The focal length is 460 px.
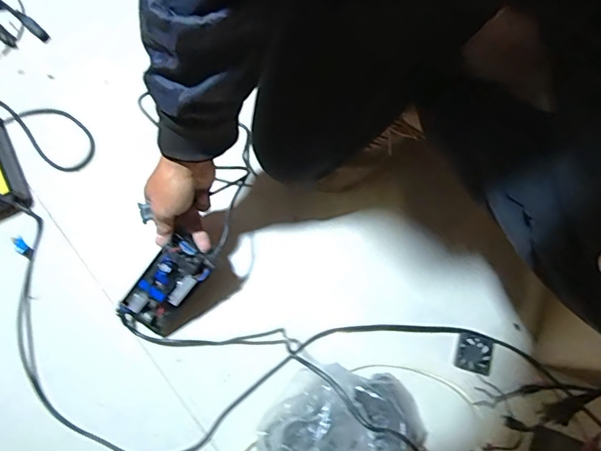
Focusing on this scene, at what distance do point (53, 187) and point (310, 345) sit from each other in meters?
0.46

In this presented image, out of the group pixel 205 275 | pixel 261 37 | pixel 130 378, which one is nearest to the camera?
pixel 261 37

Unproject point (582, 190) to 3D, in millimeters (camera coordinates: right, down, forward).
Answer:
(223, -28, 366)

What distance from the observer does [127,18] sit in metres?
0.77

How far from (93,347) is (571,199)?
0.62 m

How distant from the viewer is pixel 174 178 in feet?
1.66

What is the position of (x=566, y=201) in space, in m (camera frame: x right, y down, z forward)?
(0.214, -0.019, 0.373)

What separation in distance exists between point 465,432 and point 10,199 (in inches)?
28.96

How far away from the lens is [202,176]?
54.3 cm

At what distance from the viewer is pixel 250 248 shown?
0.69m

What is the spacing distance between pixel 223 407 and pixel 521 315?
459mm

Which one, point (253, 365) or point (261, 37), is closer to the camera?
point (261, 37)

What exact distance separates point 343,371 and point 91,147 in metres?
0.52

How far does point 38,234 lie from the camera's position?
0.69 meters

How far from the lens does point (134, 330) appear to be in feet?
2.09

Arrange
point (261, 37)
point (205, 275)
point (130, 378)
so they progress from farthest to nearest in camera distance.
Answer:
point (130, 378) > point (205, 275) > point (261, 37)

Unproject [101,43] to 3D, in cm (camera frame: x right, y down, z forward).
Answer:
(-33.6, -30.7, 76.4)

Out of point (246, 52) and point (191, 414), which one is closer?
point (246, 52)

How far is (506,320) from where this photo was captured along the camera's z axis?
2.253 ft

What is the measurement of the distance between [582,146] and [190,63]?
1.078 ft

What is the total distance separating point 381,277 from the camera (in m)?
0.69

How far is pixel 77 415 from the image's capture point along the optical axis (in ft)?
2.03

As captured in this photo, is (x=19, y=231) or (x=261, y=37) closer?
(x=261, y=37)
